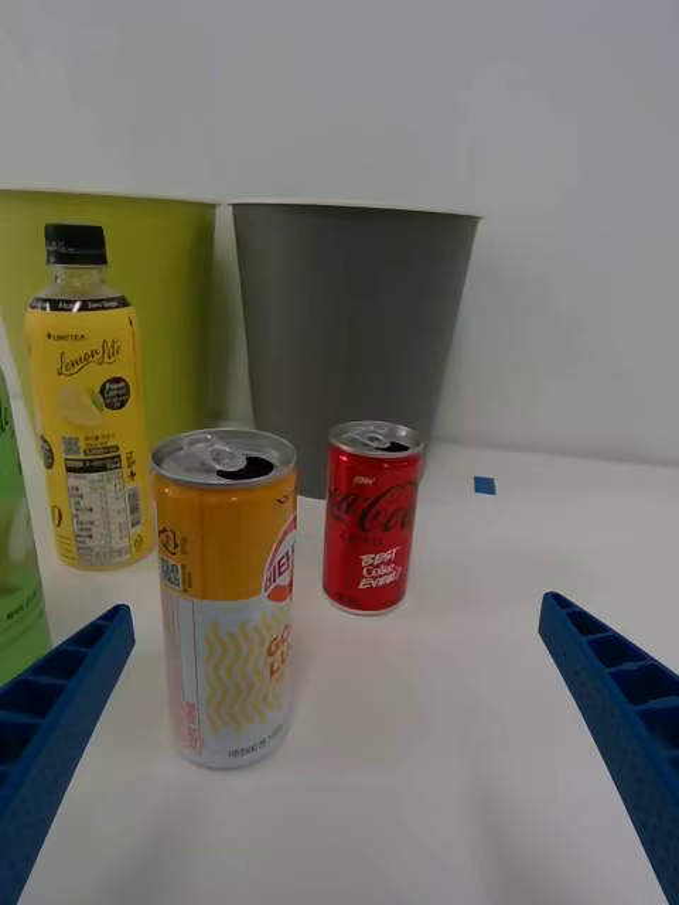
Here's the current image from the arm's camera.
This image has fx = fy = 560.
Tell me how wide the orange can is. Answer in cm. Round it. roughly 5 cm
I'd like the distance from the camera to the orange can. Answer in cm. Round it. roughly 19 cm
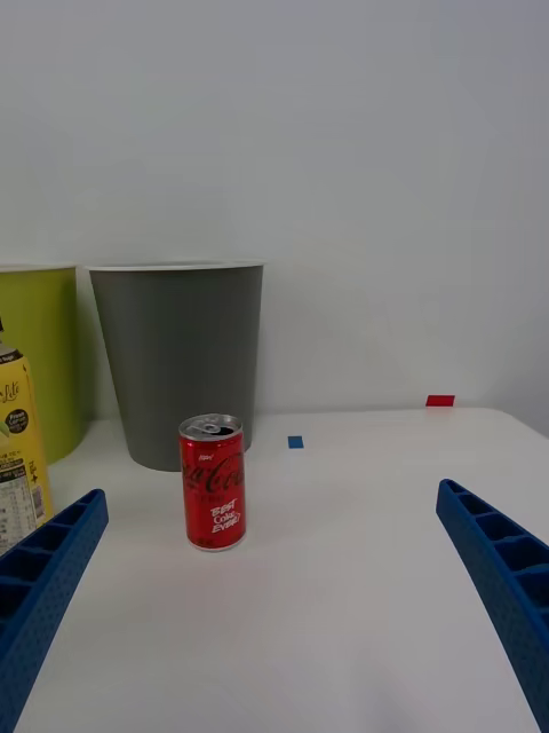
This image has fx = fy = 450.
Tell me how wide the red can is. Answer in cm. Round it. roughly 5 cm
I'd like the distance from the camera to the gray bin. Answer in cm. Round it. roughly 47 cm
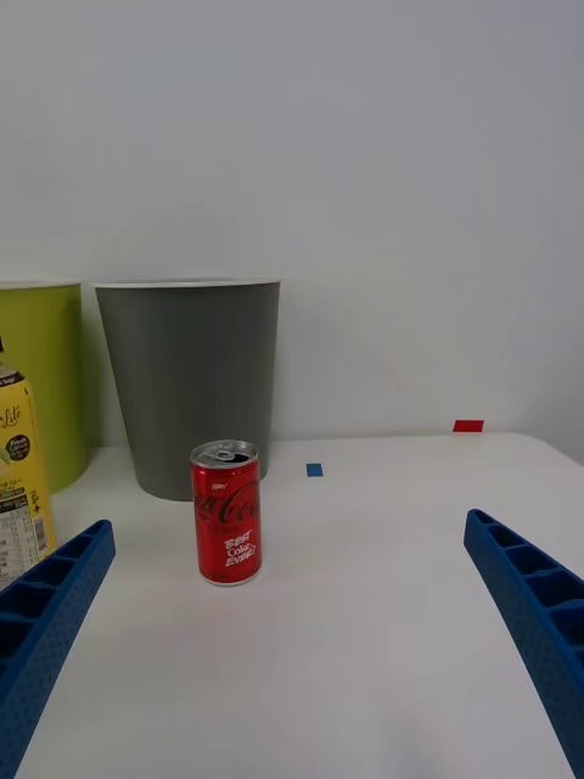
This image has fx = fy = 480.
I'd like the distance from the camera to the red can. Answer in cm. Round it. roughly 36 cm
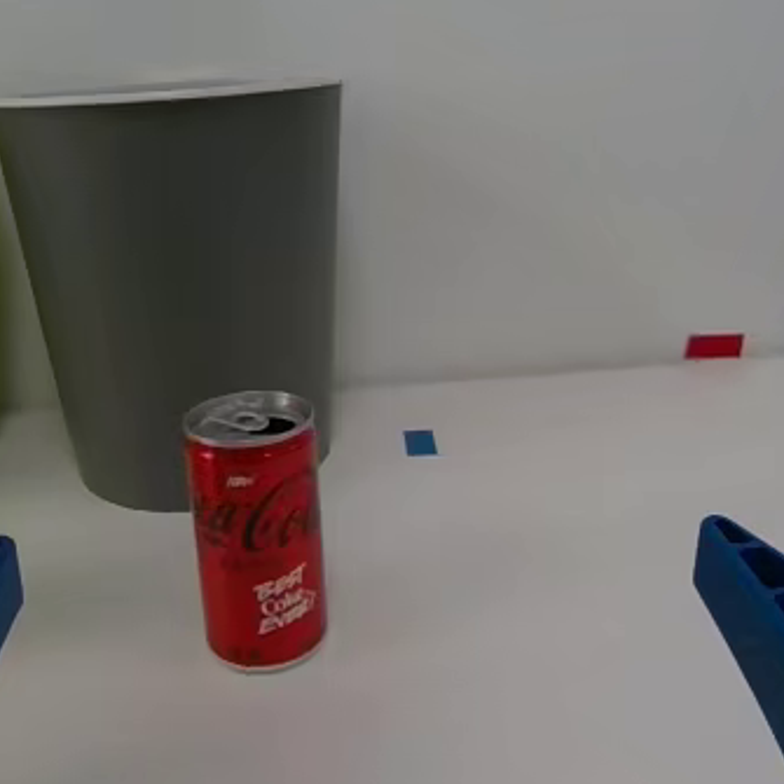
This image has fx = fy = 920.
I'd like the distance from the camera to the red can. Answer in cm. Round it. roughly 36 cm
